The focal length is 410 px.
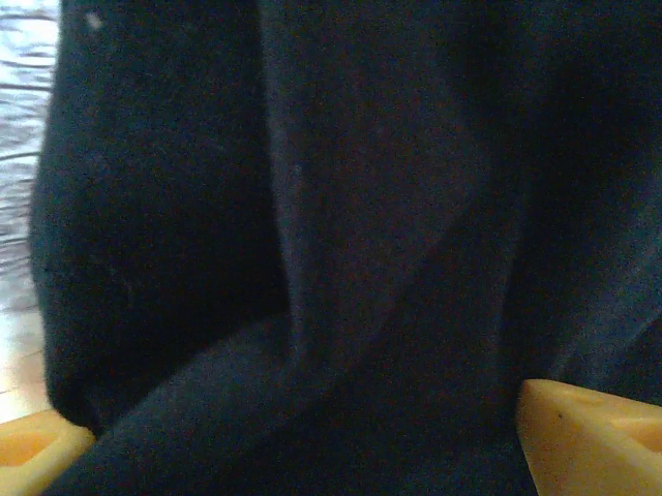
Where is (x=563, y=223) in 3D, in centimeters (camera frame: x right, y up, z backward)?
(5.3, 0.6, -9.2)

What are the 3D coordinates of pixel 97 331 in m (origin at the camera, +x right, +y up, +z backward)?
(-0.044, -0.015, -0.074)

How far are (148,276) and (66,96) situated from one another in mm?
33

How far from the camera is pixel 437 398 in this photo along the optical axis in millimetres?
93

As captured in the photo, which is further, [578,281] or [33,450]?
[578,281]

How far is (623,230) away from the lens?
94 millimetres

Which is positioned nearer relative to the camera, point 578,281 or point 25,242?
point 25,242

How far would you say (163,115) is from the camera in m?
0.070

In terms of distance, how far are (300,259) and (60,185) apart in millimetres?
43

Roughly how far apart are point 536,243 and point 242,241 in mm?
66

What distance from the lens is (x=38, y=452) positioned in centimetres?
6.9

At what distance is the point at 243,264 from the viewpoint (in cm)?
8.0

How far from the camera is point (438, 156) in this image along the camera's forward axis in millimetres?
80

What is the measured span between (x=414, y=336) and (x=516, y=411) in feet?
0.107

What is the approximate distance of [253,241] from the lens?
0.079 meters

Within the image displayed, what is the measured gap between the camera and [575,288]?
0.315ft

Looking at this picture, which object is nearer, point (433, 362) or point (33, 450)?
point (33, 450)

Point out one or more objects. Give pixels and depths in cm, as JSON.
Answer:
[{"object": "black t-shirt", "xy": [341, 228], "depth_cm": 7.5}]
